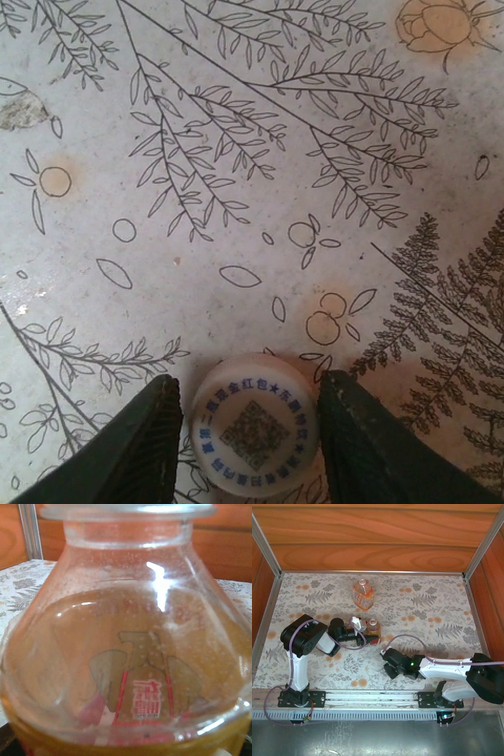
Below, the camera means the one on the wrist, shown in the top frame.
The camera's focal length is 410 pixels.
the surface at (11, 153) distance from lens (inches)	4.1
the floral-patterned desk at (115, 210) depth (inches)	4.1
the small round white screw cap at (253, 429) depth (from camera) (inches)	3.6
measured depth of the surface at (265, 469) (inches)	3.6
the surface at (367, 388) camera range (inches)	4.0
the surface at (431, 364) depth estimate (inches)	4.0
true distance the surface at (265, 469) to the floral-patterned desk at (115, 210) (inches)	2.8
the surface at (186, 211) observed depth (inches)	4.1
